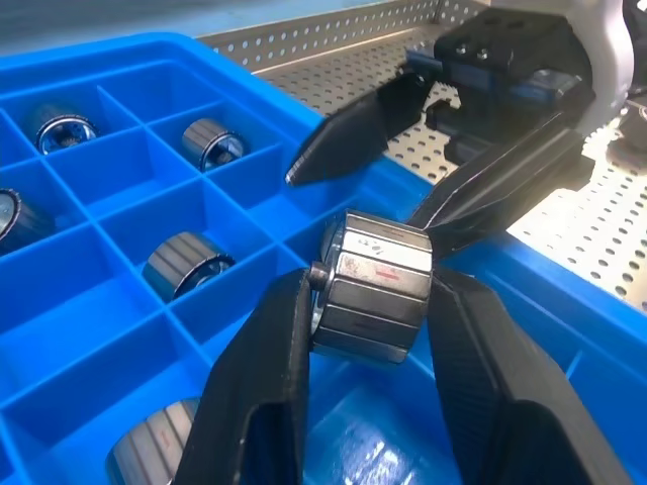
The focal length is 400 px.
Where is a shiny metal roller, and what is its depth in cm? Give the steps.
Pixel: (212, 146)
Edges: (187, 152), (234, 132)
Size in pixels = sqrt((234 - 187)^2 + (152 - 132)^2) = 51 px
Physical size ≈ 2.9 cm
Depth = focal length * physical size / size in pixels = 400 * 2.9 / 51 = 22.7 cm
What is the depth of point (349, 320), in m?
0.090
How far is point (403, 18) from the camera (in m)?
0.539
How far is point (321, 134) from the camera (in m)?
0.161
